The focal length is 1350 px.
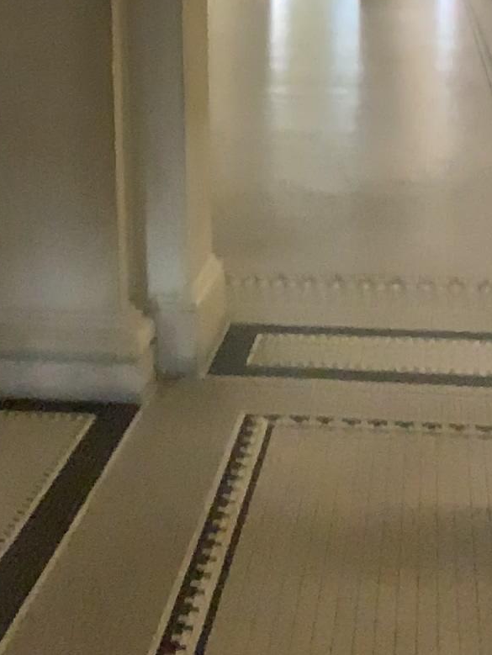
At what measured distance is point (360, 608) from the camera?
310 centimetres

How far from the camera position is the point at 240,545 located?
134 inches

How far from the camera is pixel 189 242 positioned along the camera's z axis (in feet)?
15.3

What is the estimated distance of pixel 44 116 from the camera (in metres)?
4.25

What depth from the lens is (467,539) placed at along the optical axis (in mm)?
3425

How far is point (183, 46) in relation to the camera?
4.53 metres

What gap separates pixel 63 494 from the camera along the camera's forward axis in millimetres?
3695

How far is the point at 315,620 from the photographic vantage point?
305 centimetres

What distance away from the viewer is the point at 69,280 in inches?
173
